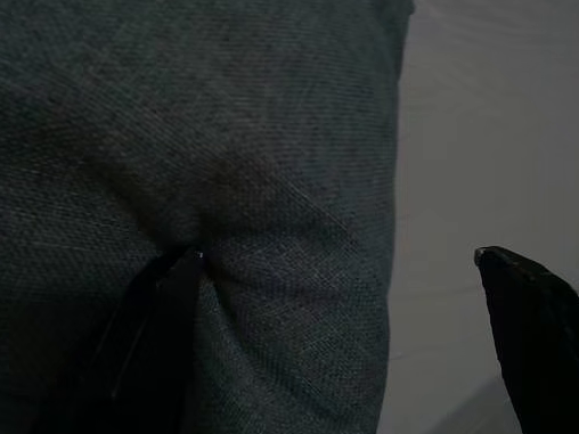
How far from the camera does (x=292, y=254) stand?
10.4 centimetres

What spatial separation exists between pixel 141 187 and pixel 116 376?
0.120 feet

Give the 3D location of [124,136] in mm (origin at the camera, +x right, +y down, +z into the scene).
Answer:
(-29, -14, 84)

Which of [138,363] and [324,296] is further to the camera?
[324,296]

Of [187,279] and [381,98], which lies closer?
[187,279]

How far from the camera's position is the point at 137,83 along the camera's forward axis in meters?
0.082

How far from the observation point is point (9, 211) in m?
0.085

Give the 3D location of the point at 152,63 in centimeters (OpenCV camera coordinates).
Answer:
(-2.4, -2.7, 8.3)

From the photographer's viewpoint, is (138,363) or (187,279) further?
(187,279)

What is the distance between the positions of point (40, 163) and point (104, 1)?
0.030 m

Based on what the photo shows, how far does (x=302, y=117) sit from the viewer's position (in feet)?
0.330

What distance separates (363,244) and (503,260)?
0.031m

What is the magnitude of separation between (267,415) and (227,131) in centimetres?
6.3

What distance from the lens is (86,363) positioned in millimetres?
71

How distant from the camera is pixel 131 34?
0.081 metres

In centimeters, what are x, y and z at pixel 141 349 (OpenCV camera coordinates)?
(-2.4, 2.1, 7.6)

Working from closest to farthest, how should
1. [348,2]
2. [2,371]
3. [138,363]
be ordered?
1. [138,363]
2. [2,371]
3. [348,2]

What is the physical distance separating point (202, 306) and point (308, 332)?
0.025 m

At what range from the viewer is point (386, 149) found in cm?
12.2

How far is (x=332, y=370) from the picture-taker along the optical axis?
0.107 meters

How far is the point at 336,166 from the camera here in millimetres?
104

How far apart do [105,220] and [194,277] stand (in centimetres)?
2.3

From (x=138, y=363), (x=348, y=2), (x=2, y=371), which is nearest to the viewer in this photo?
(x=138, y=363)
